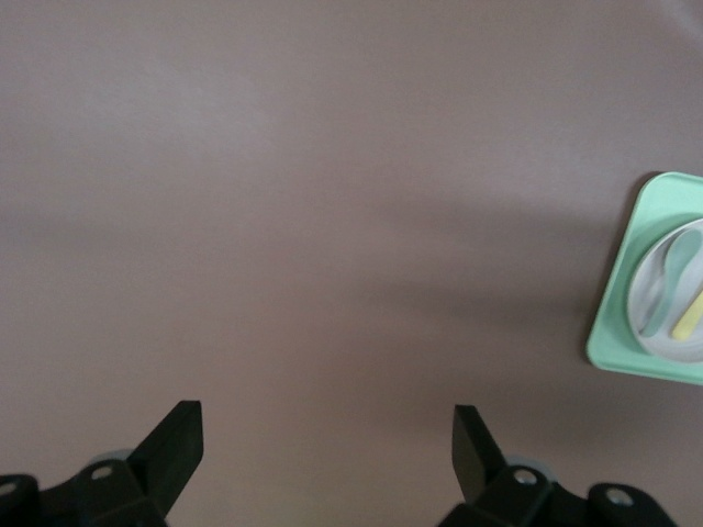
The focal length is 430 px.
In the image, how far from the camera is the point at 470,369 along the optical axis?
56.9 centimetres

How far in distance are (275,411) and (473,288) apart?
1.007ft

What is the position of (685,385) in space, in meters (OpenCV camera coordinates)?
(0.468, 0.166, 0.596)

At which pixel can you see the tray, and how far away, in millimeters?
(614, 320), 561 millimeters

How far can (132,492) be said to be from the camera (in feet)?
0.319

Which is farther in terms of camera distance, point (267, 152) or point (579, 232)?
point (579, 232)

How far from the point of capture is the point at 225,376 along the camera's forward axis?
55.0 cm

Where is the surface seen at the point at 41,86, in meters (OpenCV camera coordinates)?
(-0.342, -0.199, 0.461)

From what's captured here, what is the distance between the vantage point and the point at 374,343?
1.810 ft

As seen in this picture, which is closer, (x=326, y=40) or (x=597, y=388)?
(x=326, y=40)

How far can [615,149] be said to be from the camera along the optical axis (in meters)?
0.514

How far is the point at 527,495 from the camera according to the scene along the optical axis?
99 mm

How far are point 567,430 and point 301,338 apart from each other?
40.0 centimetres

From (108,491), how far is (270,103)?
17.73 inches

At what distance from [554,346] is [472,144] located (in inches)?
11.43

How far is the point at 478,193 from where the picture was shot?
20.33 inches

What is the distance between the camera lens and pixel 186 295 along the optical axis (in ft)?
1.715

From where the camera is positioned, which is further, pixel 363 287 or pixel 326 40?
pixel 363 287
